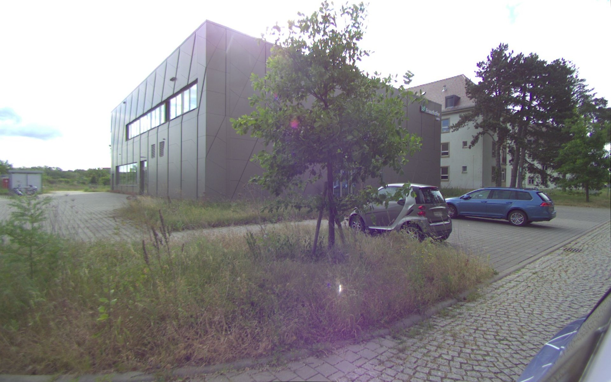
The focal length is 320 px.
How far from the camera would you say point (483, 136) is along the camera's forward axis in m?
42.8

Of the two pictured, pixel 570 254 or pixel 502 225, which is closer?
pixel 570 254

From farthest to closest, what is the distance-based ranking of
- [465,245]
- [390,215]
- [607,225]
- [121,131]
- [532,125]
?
1. [532,125]
2. [121,131]
3. [607,225]
4. [465,245]
5. [390,215]

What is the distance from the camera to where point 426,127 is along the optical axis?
32885mm

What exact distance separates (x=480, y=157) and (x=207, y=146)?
39143 mm

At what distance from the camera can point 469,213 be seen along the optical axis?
13851 millimetres

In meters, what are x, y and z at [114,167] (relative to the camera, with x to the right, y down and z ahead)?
(-22.33, -2.31, 37.77)

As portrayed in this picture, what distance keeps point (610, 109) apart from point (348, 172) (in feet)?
265

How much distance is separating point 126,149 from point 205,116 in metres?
20.2

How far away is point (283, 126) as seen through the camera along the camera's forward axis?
5500mm

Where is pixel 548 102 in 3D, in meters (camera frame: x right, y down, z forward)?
(28.93, -9.52, 36.97)

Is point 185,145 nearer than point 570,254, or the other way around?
point 570,254

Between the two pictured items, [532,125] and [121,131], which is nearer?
[121,131]

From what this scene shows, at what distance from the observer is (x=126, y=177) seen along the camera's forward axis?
1327 inches

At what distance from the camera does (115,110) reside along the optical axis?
37.6 meters

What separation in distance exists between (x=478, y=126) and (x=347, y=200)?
36.7 m

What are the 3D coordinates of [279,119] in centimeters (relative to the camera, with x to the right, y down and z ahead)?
(-35, -106, 514)

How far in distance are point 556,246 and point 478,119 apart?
40487 millimetres

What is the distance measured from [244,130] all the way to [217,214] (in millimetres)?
5976

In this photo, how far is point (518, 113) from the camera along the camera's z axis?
34.9 metres

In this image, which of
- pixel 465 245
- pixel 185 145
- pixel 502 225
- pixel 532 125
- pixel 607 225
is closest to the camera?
pixel 465 245

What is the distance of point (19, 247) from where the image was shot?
3.50m

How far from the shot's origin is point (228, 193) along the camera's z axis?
60.7 feet
